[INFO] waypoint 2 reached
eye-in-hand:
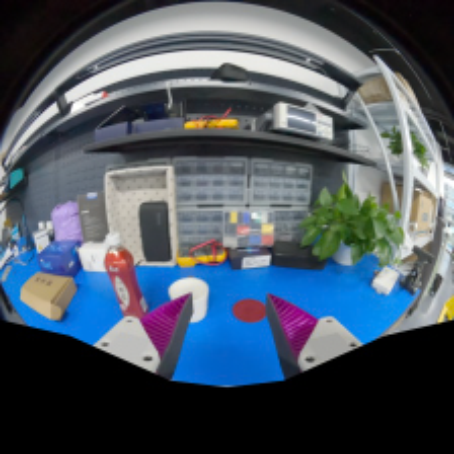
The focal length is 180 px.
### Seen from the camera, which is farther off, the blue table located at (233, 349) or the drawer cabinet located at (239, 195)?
drawer cabinet

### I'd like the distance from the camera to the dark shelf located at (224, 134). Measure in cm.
47.0

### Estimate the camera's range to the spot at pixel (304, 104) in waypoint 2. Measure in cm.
58.4

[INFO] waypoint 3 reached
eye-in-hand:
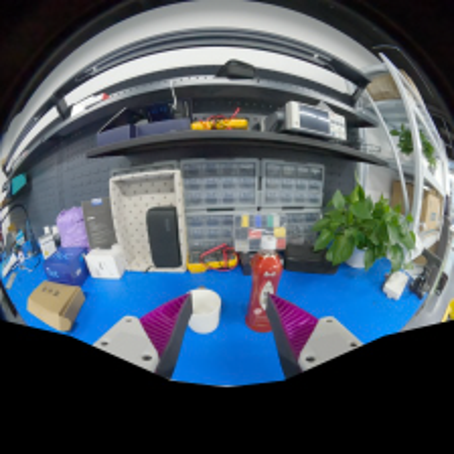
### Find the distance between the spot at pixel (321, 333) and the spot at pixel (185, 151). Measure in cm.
78.7

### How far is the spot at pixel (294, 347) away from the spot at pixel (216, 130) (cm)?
48.6

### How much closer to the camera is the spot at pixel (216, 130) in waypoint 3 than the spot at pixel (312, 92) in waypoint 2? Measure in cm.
19.7

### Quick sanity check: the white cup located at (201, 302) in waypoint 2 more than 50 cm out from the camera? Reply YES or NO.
NO

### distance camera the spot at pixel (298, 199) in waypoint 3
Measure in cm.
66.6

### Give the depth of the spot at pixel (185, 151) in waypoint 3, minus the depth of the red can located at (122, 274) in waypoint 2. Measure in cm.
42.0

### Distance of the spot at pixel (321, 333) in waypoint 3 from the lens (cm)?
7.4

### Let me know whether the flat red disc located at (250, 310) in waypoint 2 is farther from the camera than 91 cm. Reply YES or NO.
NO

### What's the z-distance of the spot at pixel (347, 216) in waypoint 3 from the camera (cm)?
50.0

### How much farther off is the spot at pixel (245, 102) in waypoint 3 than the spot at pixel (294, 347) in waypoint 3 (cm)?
58.8

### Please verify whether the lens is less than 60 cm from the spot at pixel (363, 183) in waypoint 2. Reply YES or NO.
NO

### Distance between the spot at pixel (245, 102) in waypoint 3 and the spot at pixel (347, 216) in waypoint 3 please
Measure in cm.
63.6

